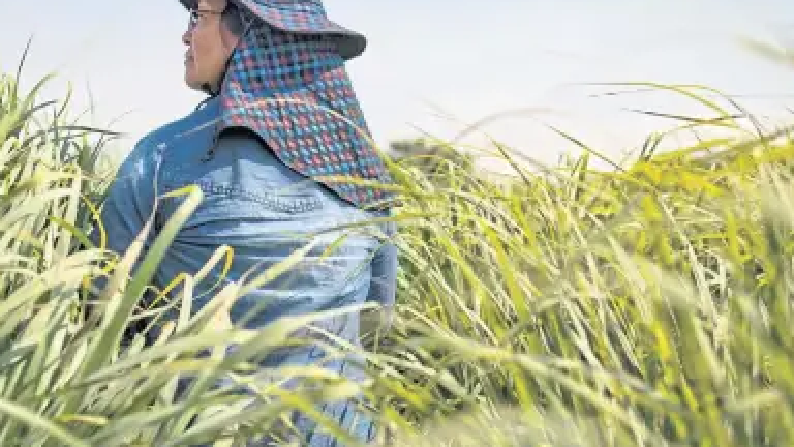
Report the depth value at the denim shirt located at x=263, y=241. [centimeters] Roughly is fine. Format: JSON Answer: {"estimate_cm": 239}
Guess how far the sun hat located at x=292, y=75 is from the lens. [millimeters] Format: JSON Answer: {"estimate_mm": 2557}
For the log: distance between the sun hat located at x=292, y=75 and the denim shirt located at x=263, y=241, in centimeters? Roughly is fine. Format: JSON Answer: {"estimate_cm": 32}
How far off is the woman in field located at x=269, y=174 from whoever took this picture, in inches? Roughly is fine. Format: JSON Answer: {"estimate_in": 96}
